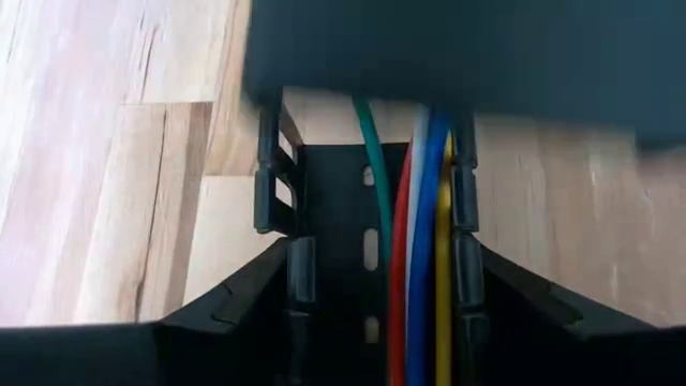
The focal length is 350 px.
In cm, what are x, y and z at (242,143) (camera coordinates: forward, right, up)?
(10.3, -3.1, 1.6)

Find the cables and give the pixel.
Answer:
(418, 257)

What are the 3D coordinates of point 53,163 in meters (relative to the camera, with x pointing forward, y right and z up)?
(0.116, -0.099, 0.011)

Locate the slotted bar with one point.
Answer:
[354,257]

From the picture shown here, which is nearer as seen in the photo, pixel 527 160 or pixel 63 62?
pixel 527 160

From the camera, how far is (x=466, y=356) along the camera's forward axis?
7.8 cm

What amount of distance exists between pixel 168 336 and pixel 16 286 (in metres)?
0.113

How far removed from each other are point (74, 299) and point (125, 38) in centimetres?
8.9

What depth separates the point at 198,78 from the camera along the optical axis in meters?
0.112

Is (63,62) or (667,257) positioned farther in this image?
(63,62)

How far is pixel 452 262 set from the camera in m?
0.080

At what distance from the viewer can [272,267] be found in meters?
0.082

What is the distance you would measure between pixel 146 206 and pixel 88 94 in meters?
0.049

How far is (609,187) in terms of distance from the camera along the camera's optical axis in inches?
3.38

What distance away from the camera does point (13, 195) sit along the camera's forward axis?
116mm

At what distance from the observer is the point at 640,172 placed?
0.085 meters

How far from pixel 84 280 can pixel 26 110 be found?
6.6 centimetres

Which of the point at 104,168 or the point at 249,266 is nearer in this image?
the point at 249,266

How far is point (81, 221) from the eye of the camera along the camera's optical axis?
0.110 metres
